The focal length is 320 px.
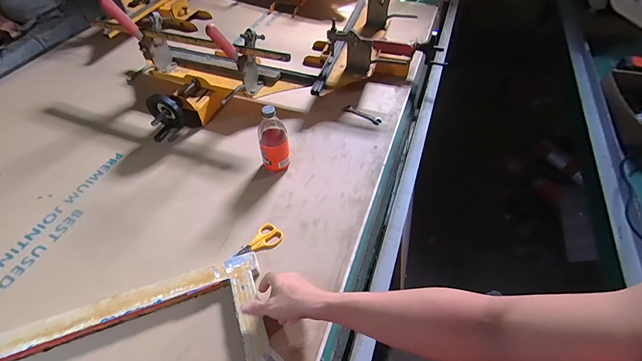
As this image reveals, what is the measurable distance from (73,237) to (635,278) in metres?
1.201

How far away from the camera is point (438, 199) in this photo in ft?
6.365

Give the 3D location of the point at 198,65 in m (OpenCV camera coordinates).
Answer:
(-0.367, -0.345, 0.957)

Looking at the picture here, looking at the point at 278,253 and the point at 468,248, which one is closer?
the point at 278,253

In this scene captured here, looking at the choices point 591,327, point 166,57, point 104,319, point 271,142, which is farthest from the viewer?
point 166,57

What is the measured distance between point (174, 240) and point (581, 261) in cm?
185.7

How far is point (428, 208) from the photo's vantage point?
1909mm

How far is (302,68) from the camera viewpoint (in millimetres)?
1055

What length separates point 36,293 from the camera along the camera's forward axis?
0.595 meters

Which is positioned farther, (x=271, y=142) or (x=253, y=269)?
(x=271, y=142)

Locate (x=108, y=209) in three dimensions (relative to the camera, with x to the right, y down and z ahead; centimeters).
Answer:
(-46.7, 6.3, 70.3)

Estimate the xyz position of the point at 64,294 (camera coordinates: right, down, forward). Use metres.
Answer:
(-0.474, 0.210, 0.589)

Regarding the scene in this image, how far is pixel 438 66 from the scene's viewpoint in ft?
3.245

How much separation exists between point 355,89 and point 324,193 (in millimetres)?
386

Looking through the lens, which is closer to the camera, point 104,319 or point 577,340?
point 577,340

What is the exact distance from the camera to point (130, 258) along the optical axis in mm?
626

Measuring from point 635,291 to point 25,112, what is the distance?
129.1 centimetres

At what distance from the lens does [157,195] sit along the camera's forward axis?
2.351ft

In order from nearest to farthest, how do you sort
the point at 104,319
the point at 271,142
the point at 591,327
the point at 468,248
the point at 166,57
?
the point at 591,327 < the point at 104,319 < the point at 271,142 < the point at 166,57 < the point at 468,248

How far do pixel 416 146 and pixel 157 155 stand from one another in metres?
0.682

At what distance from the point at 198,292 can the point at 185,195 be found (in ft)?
0.754

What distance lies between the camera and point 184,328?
1.812 feet

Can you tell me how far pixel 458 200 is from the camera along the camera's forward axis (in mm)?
1940
